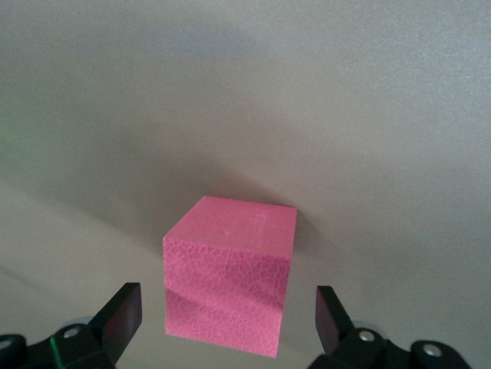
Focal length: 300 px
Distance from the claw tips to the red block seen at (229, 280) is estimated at 3.6 centimetres.
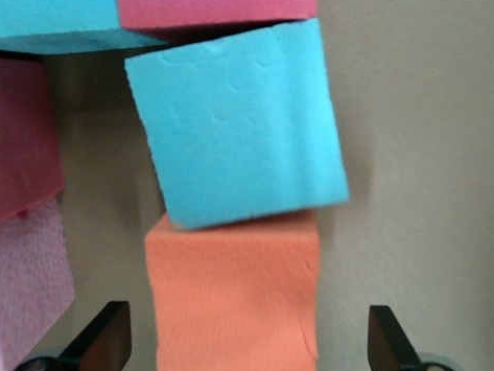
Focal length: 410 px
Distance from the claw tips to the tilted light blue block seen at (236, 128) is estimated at 8.5 centimetres.
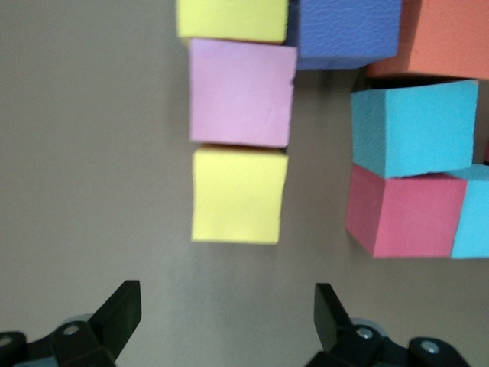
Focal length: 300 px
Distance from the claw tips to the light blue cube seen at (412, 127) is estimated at 15.9 centimetres.
